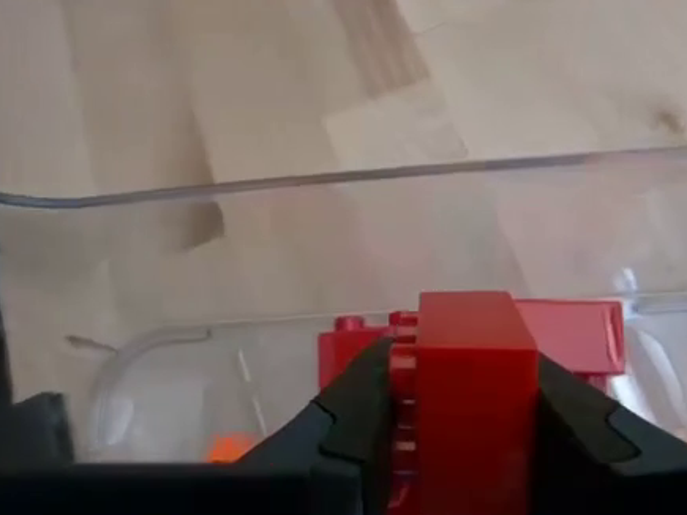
The camera is separated from the spot at (x=324, y=264) by 186 mm.
The red block at pixel (x=474, y=397) is at a depth of 75 mm.
Checking the spot at (x=390, y=383) against the spot at (x=378, y=119), the one with less depth is the spot at (x=390, y=383).
The z-distance from the camera to the spot at (x=141, y=35) is 238 mm.
The 3D distance between the spot at (x=160, y=13) and the red block at pixel (x=474, y=397) comes to 233 mm.
The spot at (x=324, y=264) lies at a distance from the spot at (x=236, y=92) of about 86 mm.
From the viewpoint of this photo, the spot at (x=130, y=147) is 220 mm away.
The spot at (x=236, y=92) lies at roughly 218 mm from the camera.
